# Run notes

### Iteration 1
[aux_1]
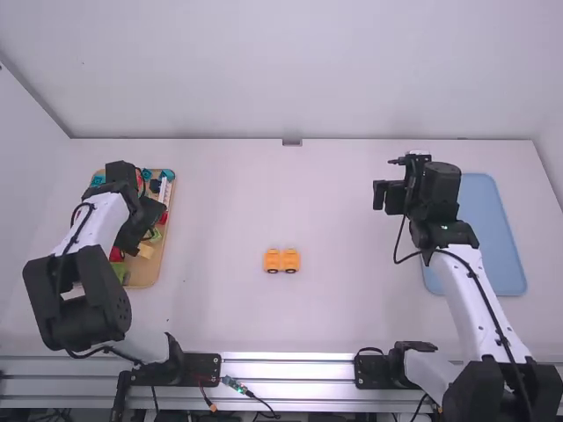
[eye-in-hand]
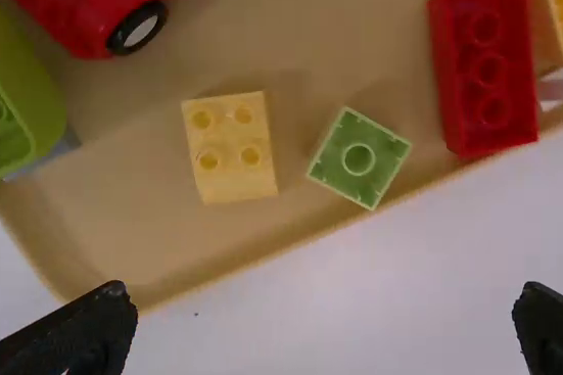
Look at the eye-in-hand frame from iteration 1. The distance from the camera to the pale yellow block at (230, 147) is 162 mm.

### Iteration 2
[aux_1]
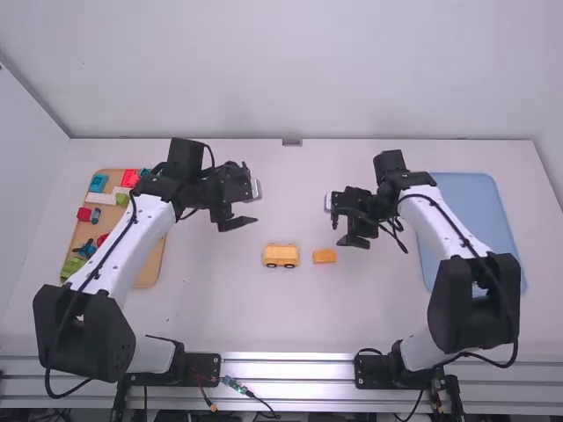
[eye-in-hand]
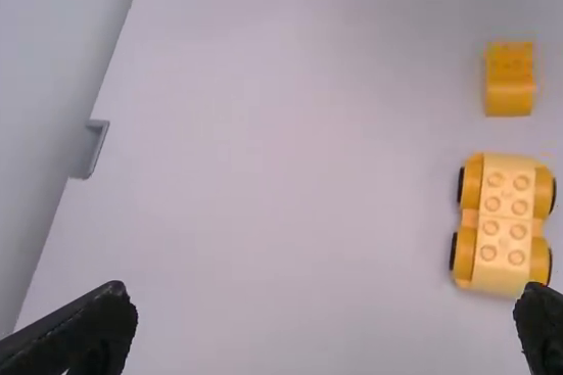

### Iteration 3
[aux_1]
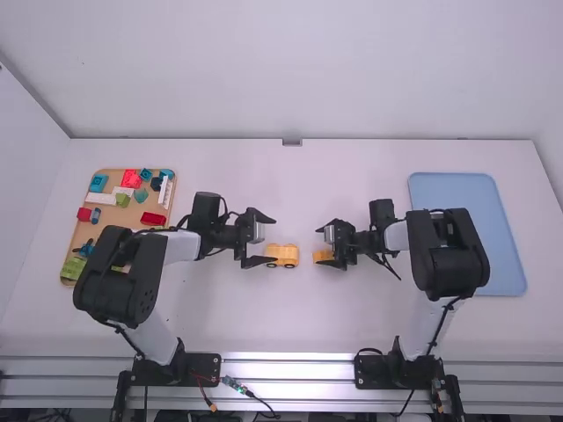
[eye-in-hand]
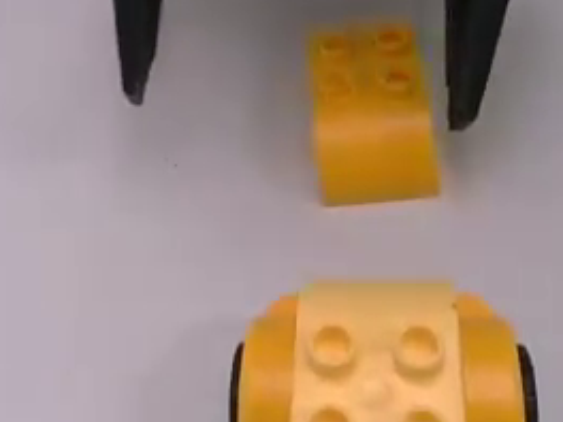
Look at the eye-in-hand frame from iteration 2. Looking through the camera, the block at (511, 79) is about 292 mm away.
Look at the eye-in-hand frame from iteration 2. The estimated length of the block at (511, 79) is 57 mm.
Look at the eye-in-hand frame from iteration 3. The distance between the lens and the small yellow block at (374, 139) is 220 mm.
